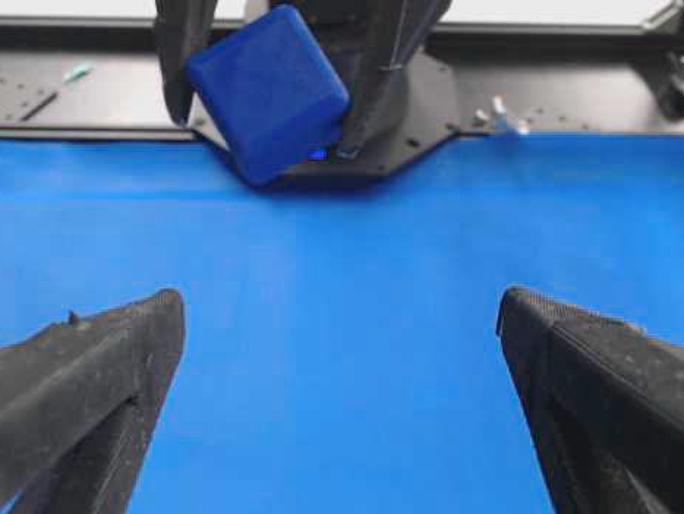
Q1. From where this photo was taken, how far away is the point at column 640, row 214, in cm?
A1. Around 64.8 cm.

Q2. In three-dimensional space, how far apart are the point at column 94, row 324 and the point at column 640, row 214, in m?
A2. Approximately 0.566 m.

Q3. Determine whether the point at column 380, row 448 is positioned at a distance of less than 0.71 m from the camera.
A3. Yes.

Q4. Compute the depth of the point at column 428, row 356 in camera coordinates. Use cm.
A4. The point at column 428, row 356 sits about 54.7 cm away.

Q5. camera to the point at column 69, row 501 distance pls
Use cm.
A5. Around 13.1 cm.

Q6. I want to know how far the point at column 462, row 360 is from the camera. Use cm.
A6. Its depth is about 54.5 cm.

